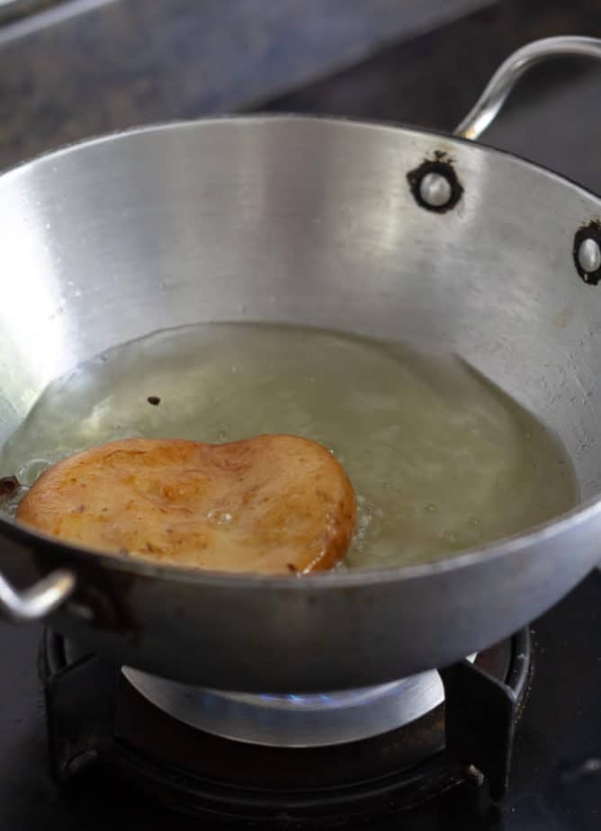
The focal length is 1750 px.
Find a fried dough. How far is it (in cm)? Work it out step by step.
Pixel: (201, 503)
Edges: (25, 497), (354, 511)
Apparent span = √((354 − 25)² + (511 − 497)²) = 329 px
Real span ≈ 10.6 cm
Depth = focal length × real span / apparent span = 1750 × 10.6 / 329 = 56.4 cm
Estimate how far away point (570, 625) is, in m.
0.601
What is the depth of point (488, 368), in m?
0.682
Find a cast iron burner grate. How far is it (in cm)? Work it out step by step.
Pixel: (284, 771)
Edges: (50, 742), (511, 746)
Apparent span = √((511 − 50)² + (746 − 742)²) = 461 px
Real span ≈ 14.2 cm
Depth = focal length × real span / apparent span = 1750 × 14.2 / 461 = 53.9 cm
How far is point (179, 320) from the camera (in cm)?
70.4
